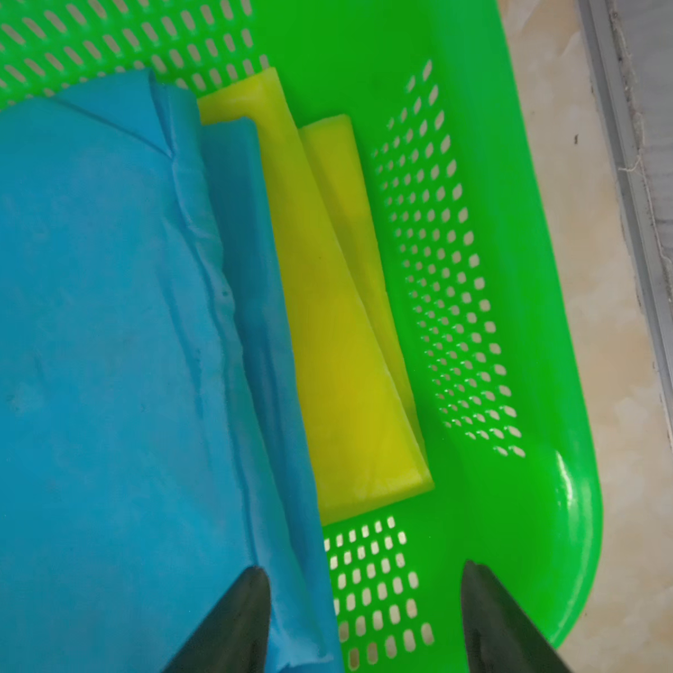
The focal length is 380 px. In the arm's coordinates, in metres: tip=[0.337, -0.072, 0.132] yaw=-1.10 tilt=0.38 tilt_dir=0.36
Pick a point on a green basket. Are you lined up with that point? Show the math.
Green basket: at (405, 64)
Spot straight below the gripper: (361, 451)
Error right in the picture: about 0.013 m
Error up in the picture: about 0.137 m
Picture right, in the arm's axes = (cos(yaw), sin(yaw)) = (cos(-1.10), sin(-1.10)) = (0.454, -0.891)
Picture up, in the arm's axes = (-sin(yaw), cos(yaw)) = (0.891, 0.454)
Move = error right * picture right + error up * picture up = 0.013 * (0.454, -0.891) + 0.137 * (0.891, 0.454) = (0.128, 0.051) m
Goal = tip + move = (0.337, -0.072) + (0.128, 0.051) = (0.465, -0.021) m
Distance to move = sqrt(0.128^2 + 0.051^2) = 0.138 m
Lined up (within 0.02 m)? 0.138 >= 0.02, so no
